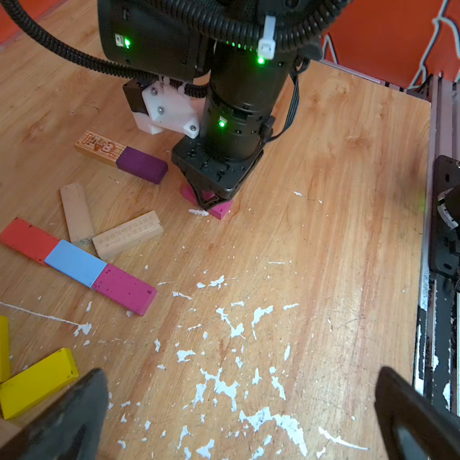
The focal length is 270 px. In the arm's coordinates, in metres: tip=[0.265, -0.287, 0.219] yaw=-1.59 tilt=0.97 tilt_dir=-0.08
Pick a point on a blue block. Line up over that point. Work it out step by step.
Blue block: at (67, 259)
Where the gripper would land: (223, 383)
Offset right in the image ~ -0.173 m
Offset up in the image ~ 0.111 m
Image right, in the arm's axes = (cos(yaw), sin(yaw)) = (cos(-1.59), sin(-1.59)) = (-0.019, -1.000)
Image up, in the arm's axes = (-sin(yaw), cos(yaw)) = (1.000, -0.019)
Move = offset right * image right + offset up * image up = -0.173 * (-0.019, -1.000) + 0.111 * (1.000, -0.019) = (0.114, 0.171) m
New position = tip + move = (0.265, -0.287) + (0.114, 0.171) = (0.379, -0.116) m
Length of the move = sqrt(0.114**2 + 0.171**2) = 0.206 m
Lined up to begin with (within 0.02 m)? 0.206 >= 0.02, so no
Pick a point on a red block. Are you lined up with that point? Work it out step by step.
Red block: at (25, 237)
Where the gripper would land: (223, 383)
Offset right in the image ~ -0.225 m
Offset up in the image ~ 0.133 m
Image right, in the arm's axes = (cos(yaw), sin(yaw)) = (cos(-1.59), sin(-1.59)) = (-0.019, -1.000)
Image up, in the arm's axes = (-sin(yaw), cos(yaw)) = (1.000, -0.019)
Move = offset right * image right + offset up * image up = -0.225 * (-0.019, -1.000) + 0.133 * (1.000, -0.019) = (0.137, 0.222) m
New position = tip + move = (0.265, -0.287) + (0.137, 0.222) = (0.402, -0.065) m
Length of the move = sqrt(0.137**2 + 0.222**2) = 0.261 m
Lined up (within 0.02 m)? 0.261 >= 0.02, so no
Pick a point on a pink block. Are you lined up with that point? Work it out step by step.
Pink block: at (131, 292)
Where the gripper would land: (223, 383)
Offset right in the image ~ -0.101 m
Offset up in the image ~ 0.079 m
Image right, in the arm's axes = (cos(yaw), sin(yaw)) = (cos(-1.59), sin(-1.59)) = (-0.019, -1.000)
Image up, in the arm's axes = (-sin(yaw), cos(yaw)) = (1.000, -0.019)
Move = offset right * image right + offset up * image up = -0.101 * (-0.019, -1.000) + 0.079 * (1.000, -0.019) = (0.081, 0.099) m
New position = tip + move = (0.265, -0.287) + (0.081, 0.099) = (0.346, -0.188) m
Length of the move = sqrt(0.081**2 + 0.099**2) = 0.128 m
Lined up (within 0.02 m)? 0.128 >= 0.02, so no
